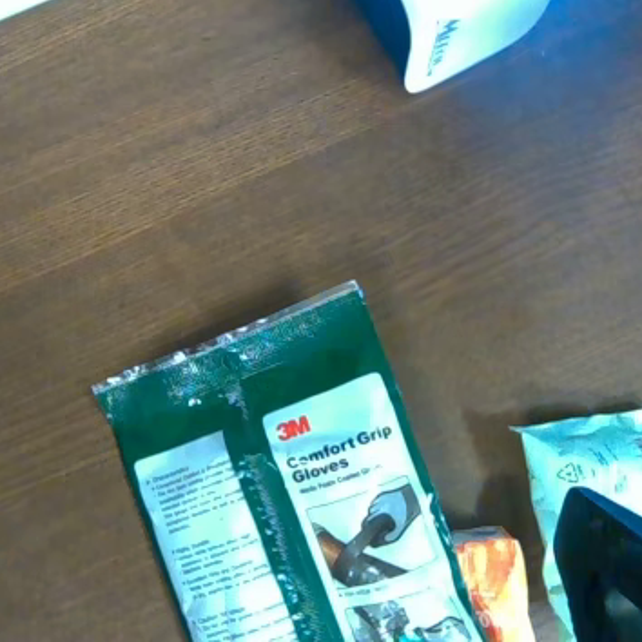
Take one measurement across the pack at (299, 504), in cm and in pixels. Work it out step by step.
Real size ≈ 13.3 cm
Endpoints: (161, 557), (422, 458)
Size in pixels = √((422 − 161)² + (557 − 458)²) = 279 px
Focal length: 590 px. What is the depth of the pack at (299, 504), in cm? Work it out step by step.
Depth = focal length × real size ÷ size in pixels = 590 × 13.3 ÷ 279 = 28.1 cm
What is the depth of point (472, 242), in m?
0.317
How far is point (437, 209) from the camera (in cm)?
31.9
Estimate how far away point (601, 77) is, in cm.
33.0
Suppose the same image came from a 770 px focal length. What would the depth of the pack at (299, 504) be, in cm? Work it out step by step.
Depth = focal length × real size ÷ size in pixels = 770 × 13.3 ÷ 279 = 36.7 cm
